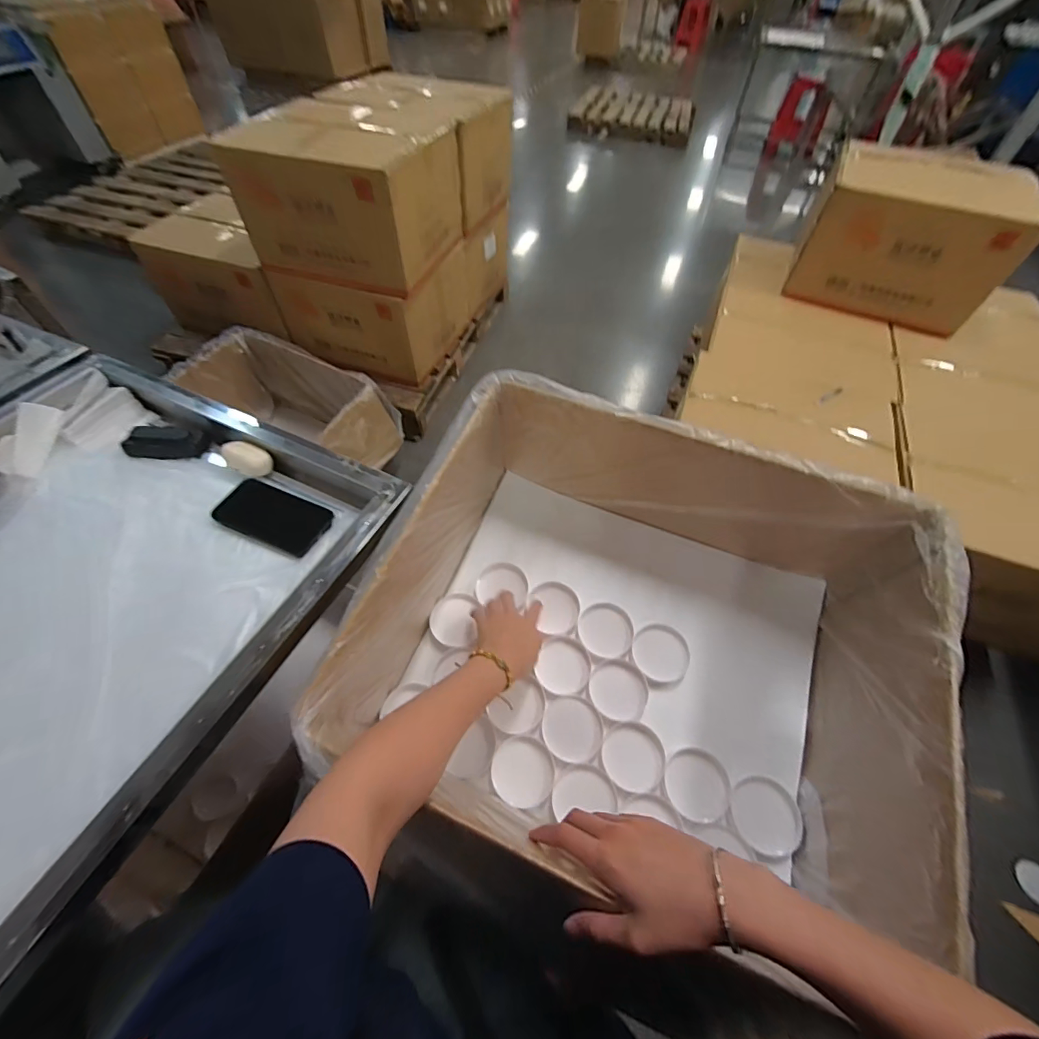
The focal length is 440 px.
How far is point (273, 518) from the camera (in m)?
0.57
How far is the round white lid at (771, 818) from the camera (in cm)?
51.1
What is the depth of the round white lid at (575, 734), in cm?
57.0
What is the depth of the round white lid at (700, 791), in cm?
52.9
